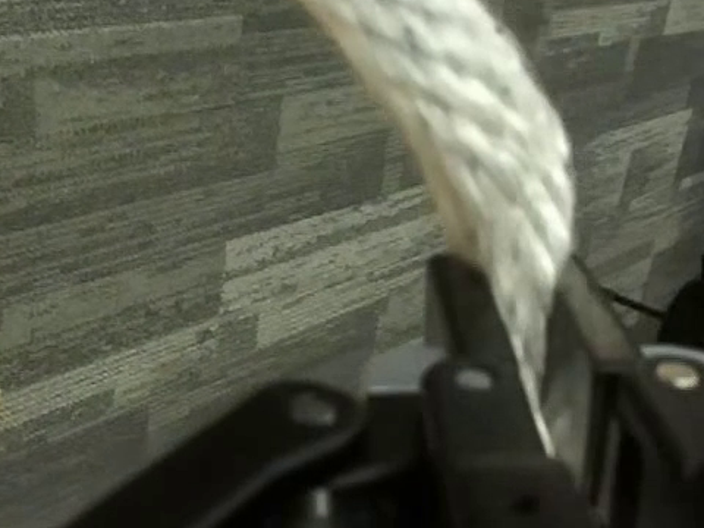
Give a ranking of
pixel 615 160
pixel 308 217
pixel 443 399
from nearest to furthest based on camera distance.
pixel 443 399 → pixel 308 217 → pixel 615 160

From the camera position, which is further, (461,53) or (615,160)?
(615,160)

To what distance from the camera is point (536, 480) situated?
9.9 centimetres

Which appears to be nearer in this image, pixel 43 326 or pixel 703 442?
pixel 703 442

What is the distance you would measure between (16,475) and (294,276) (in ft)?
2.006

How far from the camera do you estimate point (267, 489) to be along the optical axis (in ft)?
0.342

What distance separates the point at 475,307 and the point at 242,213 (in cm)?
169.9

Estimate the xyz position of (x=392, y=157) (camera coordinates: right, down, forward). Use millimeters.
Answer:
(78, -206, 2090)

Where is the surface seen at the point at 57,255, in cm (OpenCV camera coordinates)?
(-43.0, -1.1, 157.5)

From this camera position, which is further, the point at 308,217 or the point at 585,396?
the point at 308,217

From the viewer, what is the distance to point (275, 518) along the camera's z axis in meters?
0.104

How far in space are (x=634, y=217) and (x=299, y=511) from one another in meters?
3.064

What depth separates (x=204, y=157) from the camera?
1719 millimetres

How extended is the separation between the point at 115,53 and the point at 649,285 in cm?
221.1

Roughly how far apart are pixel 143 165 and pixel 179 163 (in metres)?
0.071

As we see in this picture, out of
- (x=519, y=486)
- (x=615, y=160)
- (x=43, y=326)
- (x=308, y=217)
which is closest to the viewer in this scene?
(x=519, y=486)

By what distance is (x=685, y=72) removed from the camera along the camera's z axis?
116.63 inches

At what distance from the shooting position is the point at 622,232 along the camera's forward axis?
3023mm

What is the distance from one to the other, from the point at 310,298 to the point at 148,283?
41.2 centimetres

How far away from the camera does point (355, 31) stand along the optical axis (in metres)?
0.147

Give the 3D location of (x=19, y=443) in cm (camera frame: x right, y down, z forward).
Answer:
(-50.9, 27.6, 164.4)

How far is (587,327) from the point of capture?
14.3 cm

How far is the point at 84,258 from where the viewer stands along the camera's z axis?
1615 mm
